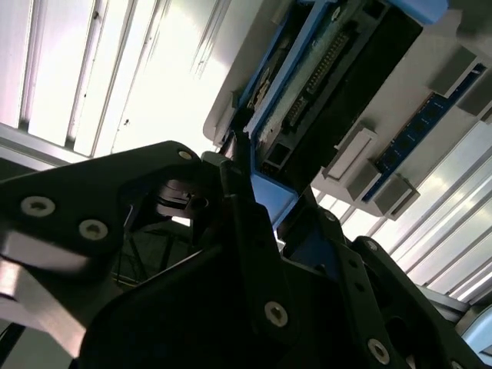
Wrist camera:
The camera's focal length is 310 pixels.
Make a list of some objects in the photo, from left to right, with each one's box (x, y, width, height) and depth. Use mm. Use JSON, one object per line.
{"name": "light blue plastic part", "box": [244, 0, 88, 229], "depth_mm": 121}
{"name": "blue RAM module", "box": [362, 64, 124, 138], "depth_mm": 240}

